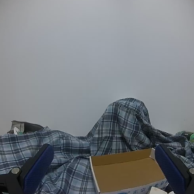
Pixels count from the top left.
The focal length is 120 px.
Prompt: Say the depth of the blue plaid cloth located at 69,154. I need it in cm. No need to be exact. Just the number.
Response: 41

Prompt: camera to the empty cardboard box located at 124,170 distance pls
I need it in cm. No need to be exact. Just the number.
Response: 32

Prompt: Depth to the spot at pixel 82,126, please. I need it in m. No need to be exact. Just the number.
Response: 0.58

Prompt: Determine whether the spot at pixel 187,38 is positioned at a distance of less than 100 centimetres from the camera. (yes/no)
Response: yes

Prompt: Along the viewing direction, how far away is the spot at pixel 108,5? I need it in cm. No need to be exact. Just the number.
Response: 61

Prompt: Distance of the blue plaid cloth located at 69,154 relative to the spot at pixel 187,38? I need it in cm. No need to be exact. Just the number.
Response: 100

